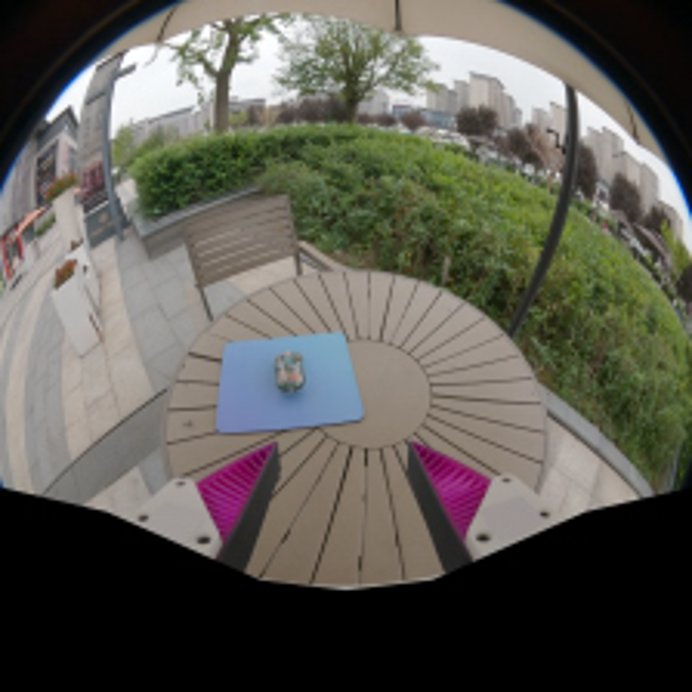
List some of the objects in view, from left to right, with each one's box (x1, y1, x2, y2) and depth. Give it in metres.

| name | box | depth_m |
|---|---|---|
| brown slatted chair | [182, 195, 331, 321] | 1.014 |
| blue mat | [216, 334, 365, 432] | 0.461 |
| small glass jar | [275, 352, 306, 392] | 0.477 |

